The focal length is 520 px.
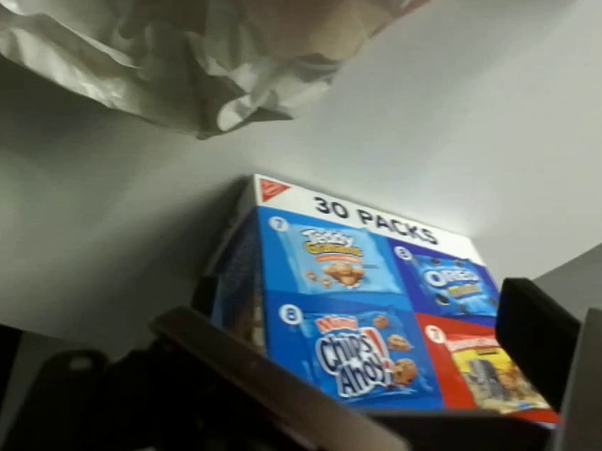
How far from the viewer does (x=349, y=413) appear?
0.277ft

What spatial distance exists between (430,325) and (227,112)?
22.4 cm

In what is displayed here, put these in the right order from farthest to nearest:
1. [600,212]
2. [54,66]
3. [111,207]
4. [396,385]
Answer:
1. [600,212]
2. [111,207]
3. [396,385]
4. [54,66]

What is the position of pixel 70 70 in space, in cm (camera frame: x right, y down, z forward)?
(-13.2, -8.9, 28.7)

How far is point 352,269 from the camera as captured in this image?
15.84 inches

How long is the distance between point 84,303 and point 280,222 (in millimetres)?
277

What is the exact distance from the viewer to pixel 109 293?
1.772ft

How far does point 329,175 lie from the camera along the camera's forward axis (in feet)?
1.488

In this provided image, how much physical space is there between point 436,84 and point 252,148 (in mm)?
150

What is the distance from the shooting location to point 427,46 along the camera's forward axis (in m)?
0.377

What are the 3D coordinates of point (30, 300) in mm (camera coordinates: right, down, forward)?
(-289, 80, 535)

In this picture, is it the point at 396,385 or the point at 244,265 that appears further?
the point at 244,265

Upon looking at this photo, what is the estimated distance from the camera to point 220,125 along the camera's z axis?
0.284m

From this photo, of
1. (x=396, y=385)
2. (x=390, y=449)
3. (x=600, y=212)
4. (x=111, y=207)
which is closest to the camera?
(x=390, y=449)

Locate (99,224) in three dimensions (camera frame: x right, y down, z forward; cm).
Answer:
(-18.6, -0.1, 46.6)

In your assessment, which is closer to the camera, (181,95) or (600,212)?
(181,95)

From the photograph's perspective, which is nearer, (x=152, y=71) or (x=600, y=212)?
(x=152, y=71)

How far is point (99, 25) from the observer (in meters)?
0.294

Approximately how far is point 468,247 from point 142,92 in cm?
34.4

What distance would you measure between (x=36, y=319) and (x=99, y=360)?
1.726 feet

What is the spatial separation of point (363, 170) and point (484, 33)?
140 millimetres

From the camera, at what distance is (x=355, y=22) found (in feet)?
0.861

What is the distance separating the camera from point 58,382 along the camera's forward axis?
94 millimetres
